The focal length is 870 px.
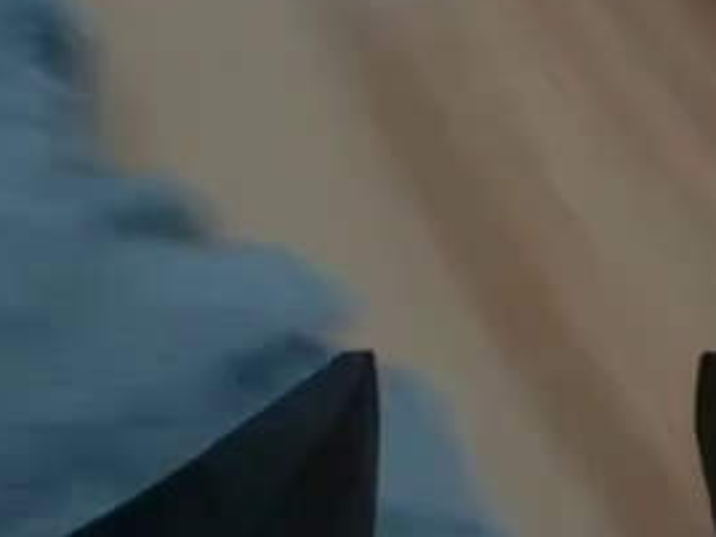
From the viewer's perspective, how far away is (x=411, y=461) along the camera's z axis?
235 millimetres

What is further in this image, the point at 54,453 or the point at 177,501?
the point at 54,453

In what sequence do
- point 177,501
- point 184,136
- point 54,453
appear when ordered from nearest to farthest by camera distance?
1. point 177,501
2. point 54,453
3. point 184,136

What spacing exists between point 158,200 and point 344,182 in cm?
6.2

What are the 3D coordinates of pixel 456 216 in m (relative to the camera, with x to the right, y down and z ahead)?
(0.033, -0.017, 0.285)

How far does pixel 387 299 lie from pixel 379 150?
56 millimetres

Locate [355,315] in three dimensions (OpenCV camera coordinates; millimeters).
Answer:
(0, 13, 257)

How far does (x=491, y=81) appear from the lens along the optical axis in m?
0.323

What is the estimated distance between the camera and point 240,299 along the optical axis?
0.762 ft

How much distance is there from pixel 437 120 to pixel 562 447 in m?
0.122

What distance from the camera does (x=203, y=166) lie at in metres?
0.268

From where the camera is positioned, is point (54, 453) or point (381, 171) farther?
point (381, 171)

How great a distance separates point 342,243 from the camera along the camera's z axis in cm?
26.8

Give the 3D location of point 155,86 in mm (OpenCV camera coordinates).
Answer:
(-62, -57, 278)

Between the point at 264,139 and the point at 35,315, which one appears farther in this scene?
the point at 264,139

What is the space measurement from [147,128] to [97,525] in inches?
8.50

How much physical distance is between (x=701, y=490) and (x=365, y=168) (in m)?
0.146

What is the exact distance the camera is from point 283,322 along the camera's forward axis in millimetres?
231

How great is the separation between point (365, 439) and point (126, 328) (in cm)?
13.9

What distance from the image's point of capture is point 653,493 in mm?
254

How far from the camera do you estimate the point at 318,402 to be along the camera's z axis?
0.089 metres

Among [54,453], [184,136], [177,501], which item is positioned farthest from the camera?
[184,136]

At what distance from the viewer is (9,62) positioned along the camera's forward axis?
0.254 meters
